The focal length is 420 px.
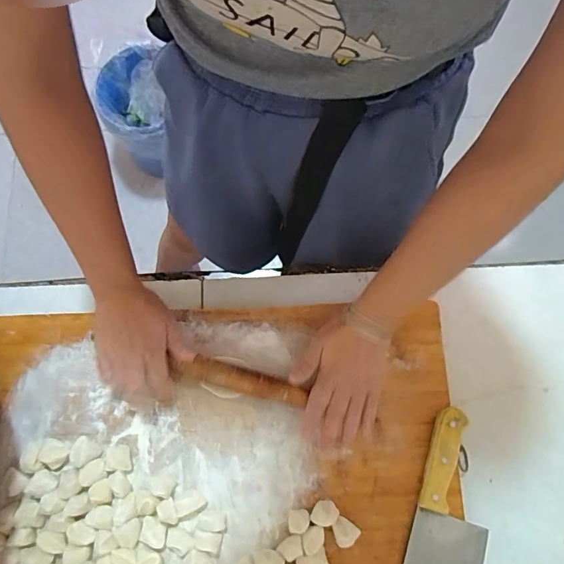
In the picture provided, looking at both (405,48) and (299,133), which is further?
(299,133)

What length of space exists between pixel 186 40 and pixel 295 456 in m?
0.43

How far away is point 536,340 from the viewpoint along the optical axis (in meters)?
0.56

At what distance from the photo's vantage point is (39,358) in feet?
1.61

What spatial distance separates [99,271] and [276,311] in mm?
208

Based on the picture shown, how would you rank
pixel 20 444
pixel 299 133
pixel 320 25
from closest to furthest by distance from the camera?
pixel 320 25
pixel 299 133
pixel 20 444

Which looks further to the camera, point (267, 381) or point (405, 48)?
point (267, 381)

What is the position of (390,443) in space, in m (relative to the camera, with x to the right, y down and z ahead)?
(0.123, 0.186, 0.471)

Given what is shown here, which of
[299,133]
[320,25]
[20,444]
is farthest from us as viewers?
[20,444]

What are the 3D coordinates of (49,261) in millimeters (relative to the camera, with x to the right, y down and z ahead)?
(-796, -65, 1410)

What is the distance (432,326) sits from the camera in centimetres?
51.3

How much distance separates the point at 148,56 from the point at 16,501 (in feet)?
3.66

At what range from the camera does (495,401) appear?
0.53m

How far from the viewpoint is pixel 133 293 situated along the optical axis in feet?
1.46

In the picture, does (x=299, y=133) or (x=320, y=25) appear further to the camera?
(x=299, y=133)

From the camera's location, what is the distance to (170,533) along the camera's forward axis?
0.43 metres

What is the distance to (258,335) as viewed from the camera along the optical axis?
0.51 metres

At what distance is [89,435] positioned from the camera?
0.47 metres

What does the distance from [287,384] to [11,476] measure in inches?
12.99

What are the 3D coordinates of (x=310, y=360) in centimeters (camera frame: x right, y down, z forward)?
(3.1, 8.9, 46.5)

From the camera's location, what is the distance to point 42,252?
1.39 m

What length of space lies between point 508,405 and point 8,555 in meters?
0.60

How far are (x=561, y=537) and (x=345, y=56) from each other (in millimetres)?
548
